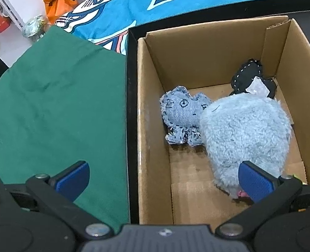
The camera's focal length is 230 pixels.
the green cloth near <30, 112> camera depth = 355 mm
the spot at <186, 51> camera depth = 218 mm
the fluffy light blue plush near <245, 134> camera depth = 163 mm
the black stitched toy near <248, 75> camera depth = 224 mm
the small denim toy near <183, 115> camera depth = 229 mm
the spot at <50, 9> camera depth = 1071 mm
